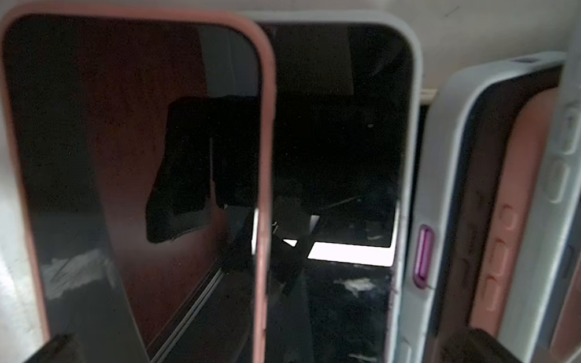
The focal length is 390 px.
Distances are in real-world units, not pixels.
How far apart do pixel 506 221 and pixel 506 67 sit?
0.151 feet

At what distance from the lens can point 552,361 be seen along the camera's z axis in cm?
16.6

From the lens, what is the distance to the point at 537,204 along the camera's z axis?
0.120 meters

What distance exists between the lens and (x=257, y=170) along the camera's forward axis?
104 millimetres

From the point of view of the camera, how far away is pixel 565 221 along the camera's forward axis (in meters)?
0.114

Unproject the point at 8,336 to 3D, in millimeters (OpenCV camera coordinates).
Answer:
(-99, 50, 138)

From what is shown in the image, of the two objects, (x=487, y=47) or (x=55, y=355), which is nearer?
(x=55, y=355)

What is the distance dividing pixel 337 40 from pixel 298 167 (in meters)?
0.034

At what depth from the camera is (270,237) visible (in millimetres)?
118

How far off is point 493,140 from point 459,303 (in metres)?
0.057

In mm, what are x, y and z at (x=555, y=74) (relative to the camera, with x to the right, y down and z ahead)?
(79, -31, 118)

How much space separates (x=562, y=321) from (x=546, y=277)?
5.2 centimetres

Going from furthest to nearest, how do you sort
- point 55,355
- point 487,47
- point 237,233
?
point 487,47 > point 237,233 > point 55,355

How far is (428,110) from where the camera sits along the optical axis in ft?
0.371

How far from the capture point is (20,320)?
139mm

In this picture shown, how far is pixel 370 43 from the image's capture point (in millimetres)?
101

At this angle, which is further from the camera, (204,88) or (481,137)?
(481,137)

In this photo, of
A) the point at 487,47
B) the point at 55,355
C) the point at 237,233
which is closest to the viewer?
the point at 55,355

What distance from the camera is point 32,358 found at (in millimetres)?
84

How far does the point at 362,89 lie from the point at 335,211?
3.6cm

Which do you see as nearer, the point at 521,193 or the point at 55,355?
the point at 55,355

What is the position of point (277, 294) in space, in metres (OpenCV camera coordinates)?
(-0.004, 0.032, 0.127)

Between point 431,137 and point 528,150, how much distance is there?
3.0 cm
